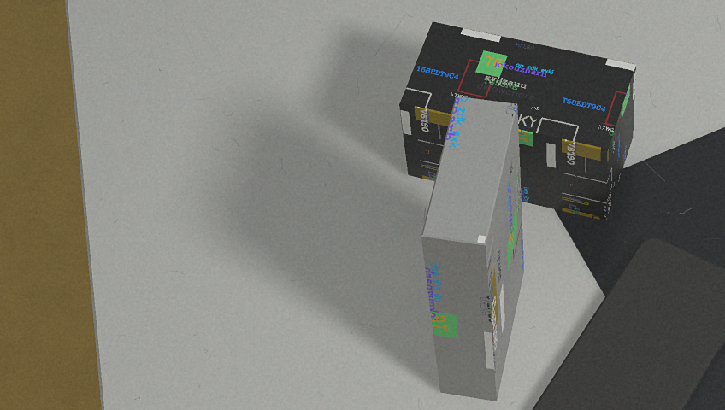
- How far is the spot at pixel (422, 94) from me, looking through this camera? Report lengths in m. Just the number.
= 1.155
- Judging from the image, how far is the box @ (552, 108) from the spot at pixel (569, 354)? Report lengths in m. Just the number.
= 0.141
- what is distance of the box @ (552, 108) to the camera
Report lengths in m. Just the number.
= 1.141
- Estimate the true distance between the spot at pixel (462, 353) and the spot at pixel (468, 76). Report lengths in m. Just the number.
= 0.172
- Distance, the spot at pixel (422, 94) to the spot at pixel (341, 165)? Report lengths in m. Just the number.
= 0.095
